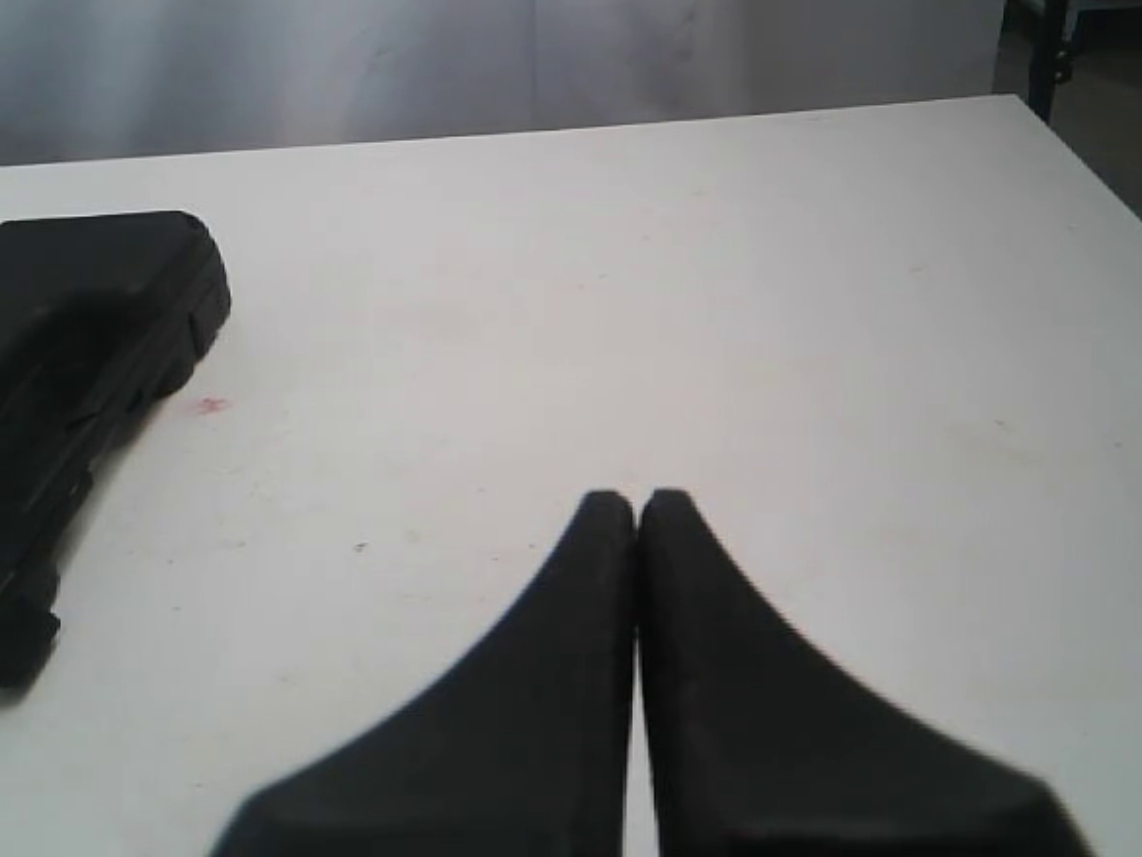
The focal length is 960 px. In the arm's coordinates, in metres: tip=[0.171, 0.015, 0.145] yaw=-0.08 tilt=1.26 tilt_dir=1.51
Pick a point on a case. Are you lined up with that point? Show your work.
Case: pixel (75, 338)
Spot straight below the gripper: below the picture
Error right in the picture: about -0.238 m
Error up in the picture: about 0.259 m
Picture right, in the arm's axes = (cos(yaw), sin(yaw)) = (cos(-0.08), sin(-0.08)) = (0.997, -0.080)
Picture up, in the arm's axes = (-sin(yaw), cos(yaw)) = (0.080, 0.997)
Move = error right * picture right + error up * picture up = -0.238 * (0.997, -0.080) + 0.259 * (0.080, 0.997) = (-0.217, 0.277) m
Goal = tip + move = (0.171, 0.015) + (-0.217, 0.277) = (-0.046, 0.292) m
Distance to move = sqrt((-0.217)^2 + 0.277^2) = 0.352 m
Lined up (within 0.02 m)? 0.352 >= 0.02, so no
